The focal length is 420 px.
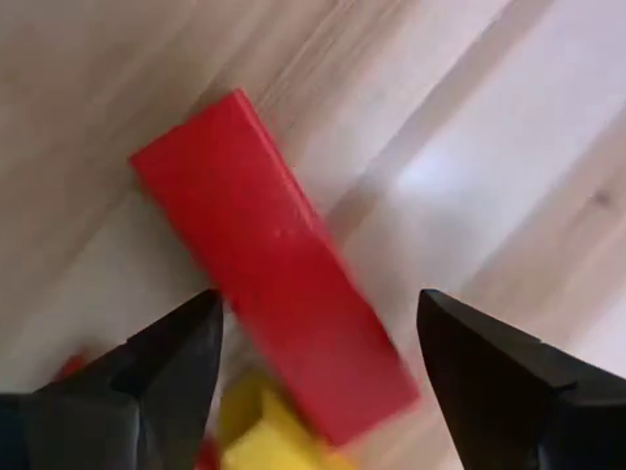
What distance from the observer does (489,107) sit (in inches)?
4.50

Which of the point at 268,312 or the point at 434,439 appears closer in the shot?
the point at 268,312

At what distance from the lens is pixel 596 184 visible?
0.124m

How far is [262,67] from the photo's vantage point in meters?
0.102

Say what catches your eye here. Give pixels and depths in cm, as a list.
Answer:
- red block (270, 341): 10.2 cm
- yellow block (273, 431): 9.7 cm

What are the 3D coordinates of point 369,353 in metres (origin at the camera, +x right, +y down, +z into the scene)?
(0.014, 0.030, 0.108)

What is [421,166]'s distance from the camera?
0.114m

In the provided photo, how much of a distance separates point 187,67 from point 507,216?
0.094 m

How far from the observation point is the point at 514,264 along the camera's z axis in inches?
4.92

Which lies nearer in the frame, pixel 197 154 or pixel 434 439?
pixel 197 154

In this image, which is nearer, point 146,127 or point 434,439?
point 146,127

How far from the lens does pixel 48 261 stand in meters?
0.102

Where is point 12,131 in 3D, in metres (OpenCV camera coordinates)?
(-0.072, -0.025, 0.095)

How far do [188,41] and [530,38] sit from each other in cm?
8.6

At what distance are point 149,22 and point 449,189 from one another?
3.39 inches

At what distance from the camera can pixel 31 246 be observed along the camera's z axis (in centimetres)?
10.1

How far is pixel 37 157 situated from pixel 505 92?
119 mm

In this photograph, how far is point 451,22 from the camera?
0.108 metres
